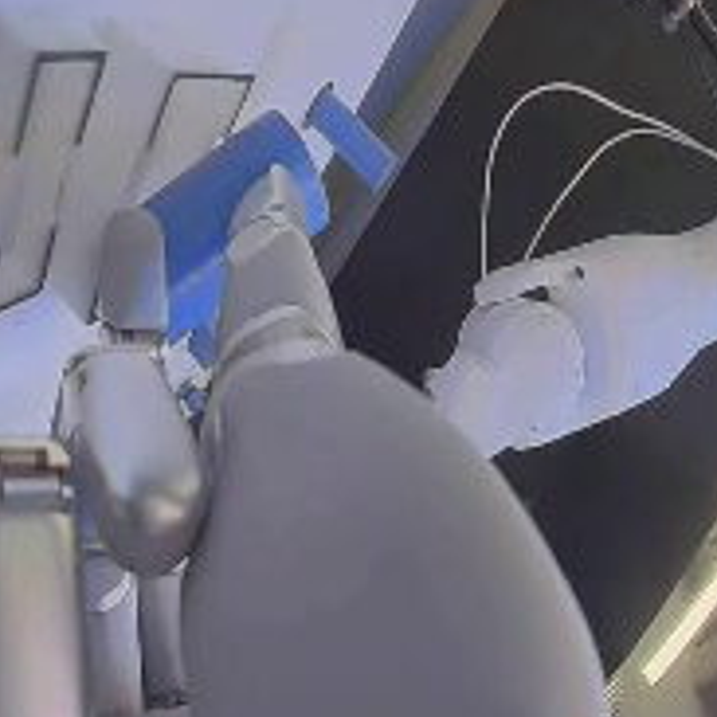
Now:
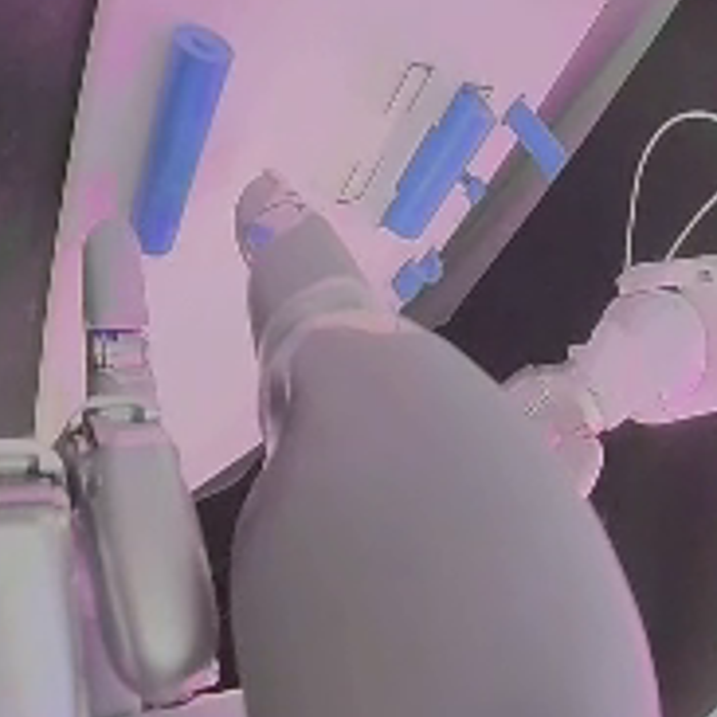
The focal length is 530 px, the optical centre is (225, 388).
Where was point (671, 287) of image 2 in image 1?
[537, 292]
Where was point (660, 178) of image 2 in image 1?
[515, 159]
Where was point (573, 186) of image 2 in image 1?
[420, 179]
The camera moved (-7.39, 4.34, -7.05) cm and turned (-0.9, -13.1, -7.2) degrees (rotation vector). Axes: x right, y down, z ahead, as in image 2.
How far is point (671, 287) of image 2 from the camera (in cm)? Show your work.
Same point in image 1: (537, 292)
Lens distortion: too large to triangulate
Estimated depth ≈ 35.1 cm
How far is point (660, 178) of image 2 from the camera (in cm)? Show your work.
Same point in image 1: (515, 159)
Lens distortion: too large to triangulate
Estimated depth ≈ 54.7 cm
